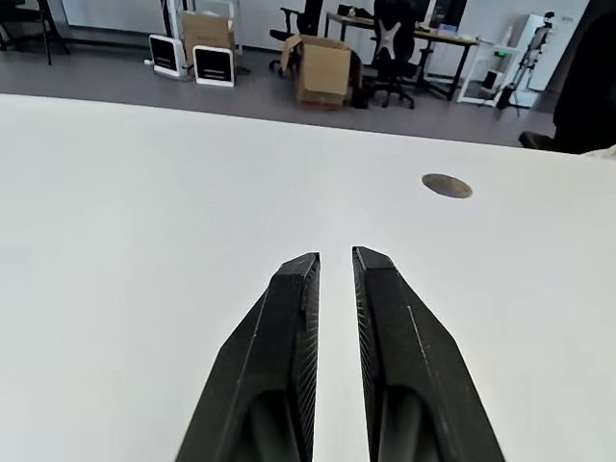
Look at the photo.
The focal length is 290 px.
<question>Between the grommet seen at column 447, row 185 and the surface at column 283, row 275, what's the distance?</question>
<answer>About 33.3 cm</answer>
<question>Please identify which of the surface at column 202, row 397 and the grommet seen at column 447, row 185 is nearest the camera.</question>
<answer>The surface at column 202, row 397</answer>
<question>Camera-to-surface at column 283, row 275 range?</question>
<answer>About 7.6 cm</answer>
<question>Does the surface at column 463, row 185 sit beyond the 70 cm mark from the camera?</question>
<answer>No</answer>
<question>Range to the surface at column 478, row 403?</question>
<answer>About 5.3 cm</answer>
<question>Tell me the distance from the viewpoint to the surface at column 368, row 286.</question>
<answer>About 7.1 cm</answer>
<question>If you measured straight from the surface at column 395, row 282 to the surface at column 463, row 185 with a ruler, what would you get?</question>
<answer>About 33.9 cm</answer>
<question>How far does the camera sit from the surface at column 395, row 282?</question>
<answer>About 7.1 cm</answer>
